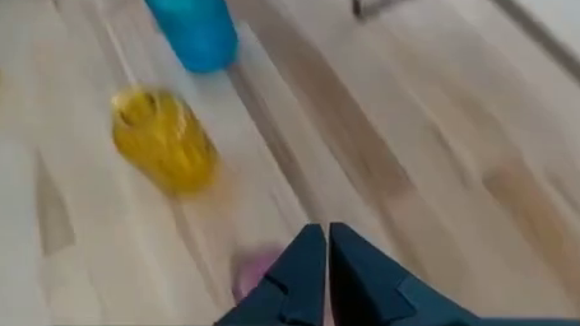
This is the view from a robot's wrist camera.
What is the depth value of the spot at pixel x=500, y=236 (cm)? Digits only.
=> 30.9
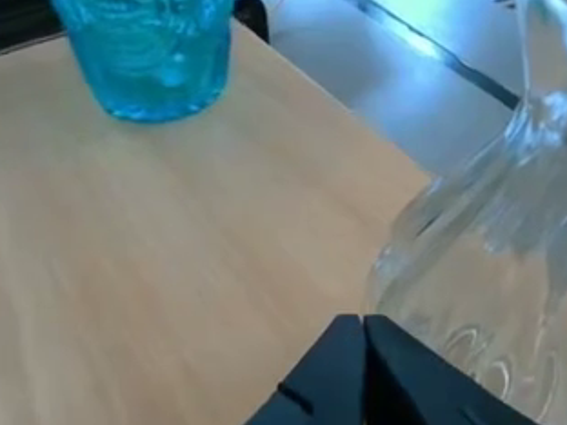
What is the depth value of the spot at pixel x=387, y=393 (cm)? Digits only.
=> 8.1
